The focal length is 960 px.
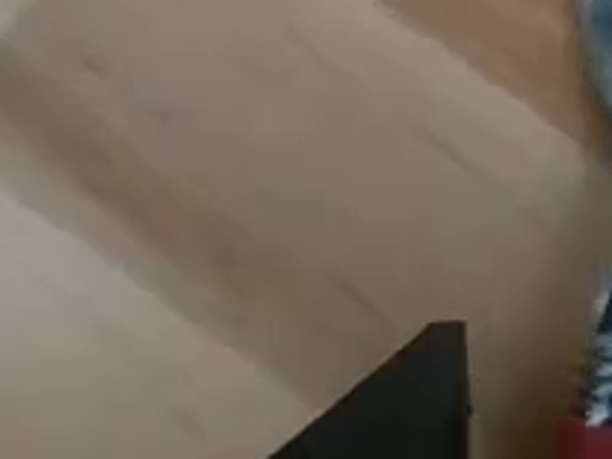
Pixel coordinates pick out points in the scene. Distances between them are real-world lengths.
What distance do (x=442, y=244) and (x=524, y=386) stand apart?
0.019 metres

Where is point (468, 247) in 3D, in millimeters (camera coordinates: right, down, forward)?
(19, 2, 113)

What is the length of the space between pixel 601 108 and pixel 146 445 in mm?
66

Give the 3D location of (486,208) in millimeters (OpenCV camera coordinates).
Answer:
(22, -2, 113)

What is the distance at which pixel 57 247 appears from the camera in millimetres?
117

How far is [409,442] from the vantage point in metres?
0.074

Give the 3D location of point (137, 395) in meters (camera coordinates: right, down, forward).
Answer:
(-0.018, 0.019, 0.115)

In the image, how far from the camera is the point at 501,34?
11.4 cm

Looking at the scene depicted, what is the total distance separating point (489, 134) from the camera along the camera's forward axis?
0.113 metres

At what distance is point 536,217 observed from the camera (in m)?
0.113

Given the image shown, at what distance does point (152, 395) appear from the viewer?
0.115 metres

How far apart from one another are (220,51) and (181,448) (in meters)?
0.046

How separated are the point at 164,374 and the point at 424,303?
30mm

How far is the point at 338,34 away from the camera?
0.115 meters

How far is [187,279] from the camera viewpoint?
0.115 metres

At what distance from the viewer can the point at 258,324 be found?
4.51 inches

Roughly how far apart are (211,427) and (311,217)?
2.6cm

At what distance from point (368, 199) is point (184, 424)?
0.107 feet
